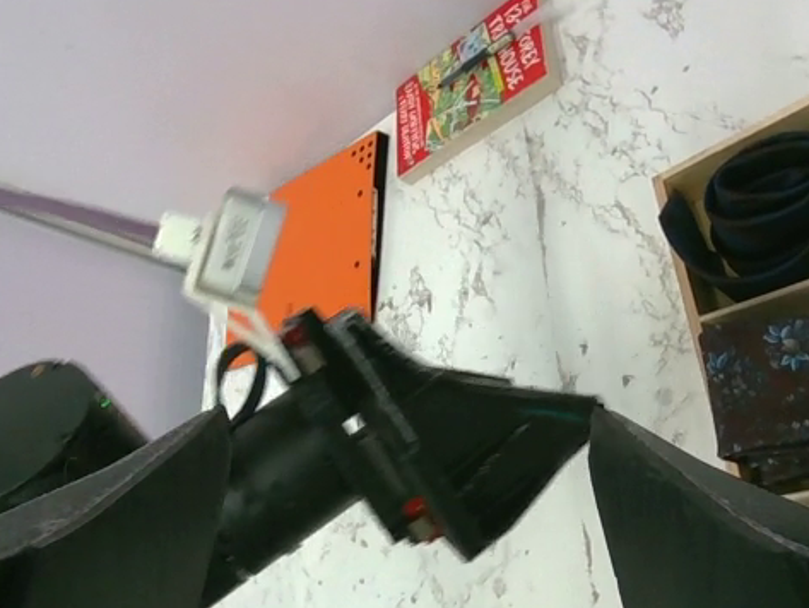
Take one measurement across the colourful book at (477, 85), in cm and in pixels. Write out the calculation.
Real size ≈ 20.1 cm
Endpoints: (396, 150), (551, 28)
Apparent size = sqrt((551 - 396)^2 + (150 - 28)^2) = 197 px
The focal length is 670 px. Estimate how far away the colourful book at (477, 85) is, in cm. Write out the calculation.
Distance from the camera = focal length * real size / apparent size = 670 * 20.1 / 197 = 68.4 cm
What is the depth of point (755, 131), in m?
0.41
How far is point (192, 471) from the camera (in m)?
0.13
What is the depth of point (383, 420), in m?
0.24
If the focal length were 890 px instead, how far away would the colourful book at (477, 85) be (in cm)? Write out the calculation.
Distance from the camera = focal length * real size / apparent size = 890 * 20.1 / 197 = 90.8 cm
